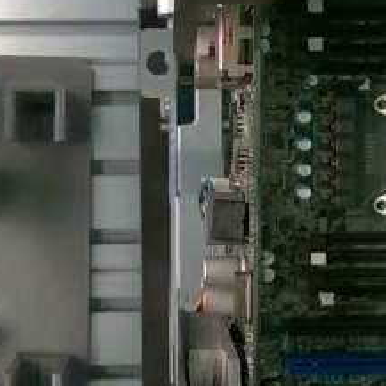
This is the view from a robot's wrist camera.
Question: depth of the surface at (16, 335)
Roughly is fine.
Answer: Its depth is about 0.40 metres.

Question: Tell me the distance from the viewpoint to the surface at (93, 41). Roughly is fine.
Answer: 0.40 metres or so.

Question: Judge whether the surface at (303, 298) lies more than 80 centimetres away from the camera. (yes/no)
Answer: No.

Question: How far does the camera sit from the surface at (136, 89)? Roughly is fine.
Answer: The camera is 0.40 metres from the surface at (136, 89).

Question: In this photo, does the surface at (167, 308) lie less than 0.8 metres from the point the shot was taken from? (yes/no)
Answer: Yes.

